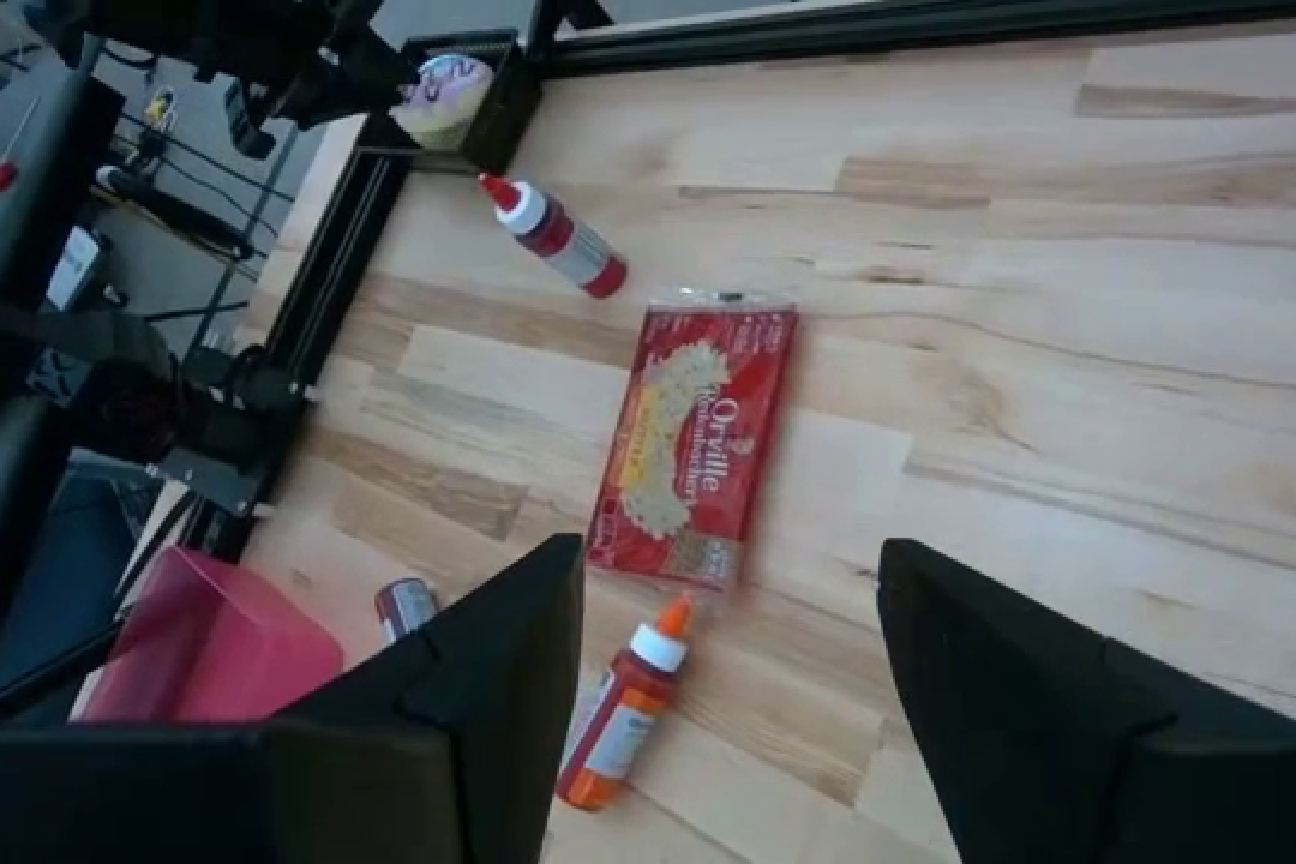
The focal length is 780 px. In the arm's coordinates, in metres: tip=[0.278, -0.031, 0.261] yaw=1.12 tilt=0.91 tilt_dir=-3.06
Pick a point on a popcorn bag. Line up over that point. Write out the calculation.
Popcorn bag: at (711, 363)
Where the gripper would land: (1051, 692)
Gap right in the image ≈ -0.145 m
Gap up in the image ≈ 0.185 m
Image right, in the arm's axes = (cos(yaw), sin(yaw)) = (cos(1.12), sin(1.12)) = (0.436, 0.900)
Image up, in the arm's axes = (-sin(yaw), cos(yaw)) = (-0.900, 0.436)
Move = gap right * image right + gap up * image up = -0.145 * (0.436, 0.900) + 0.185 * (-0.900, 0.436) = (-0.230, -0.050) m
New position = tip + move = (0.278, -0.031) + (-0.230, -0.050) = (0.048, -0.081) m
Length of the move = sqrt((-0.230)^2 + (-0.050)^2) = 0.235 m
Already lined up (within 0.02 m)? 0.235 >= 0.02, so no
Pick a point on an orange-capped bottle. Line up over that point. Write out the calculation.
Orange-capped bottle: at (620, 706)
Where the gripper would land: (1051, 692)
Gap right in the image ≈ -0.193 m
Gap up in the image ≈ -0.001 m
Image right, in the arm's axes = (cos(yaw), sin(yaw)) = (cos(1.12), sin(1.12)) = (0.436, 0.900)
Image up, in the arm's axes = (-sin(yaw), cos(yaw)) = (-0.900, 0.436)
Move = gap right * image right + gap up * image up = -0.193 * (0.436, 0.900) + (-0.001) * (-0.900, 0.436) = (-0.083, -0.174) m
New position = tip + move = (0.278, -0.031) + (-0.083, -0.174) = (0.195, -0.205) m
Length of the move = sqrt((-0.083)^2 + (-0.174)^2) = 0.193 m
Already lined up (within 0.02 m)? 0.193 >= 0.02, so no
